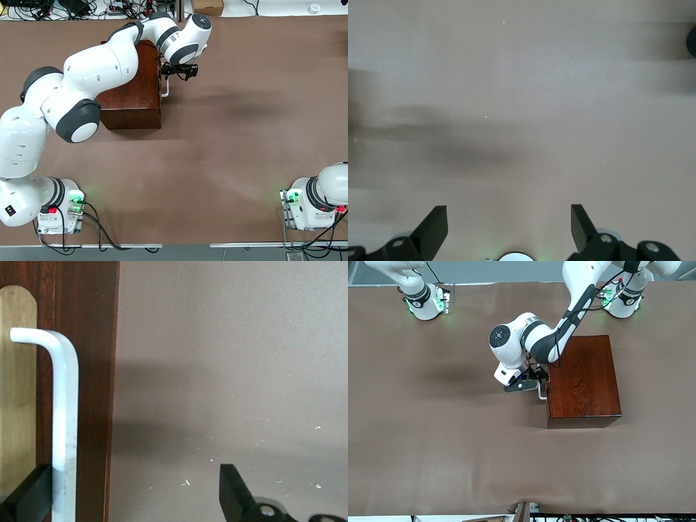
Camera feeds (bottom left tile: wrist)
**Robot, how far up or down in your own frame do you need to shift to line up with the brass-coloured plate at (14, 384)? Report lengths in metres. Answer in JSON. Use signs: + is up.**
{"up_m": 0.057}

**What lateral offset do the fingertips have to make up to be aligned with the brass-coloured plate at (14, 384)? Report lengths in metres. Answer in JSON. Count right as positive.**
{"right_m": -0.066}

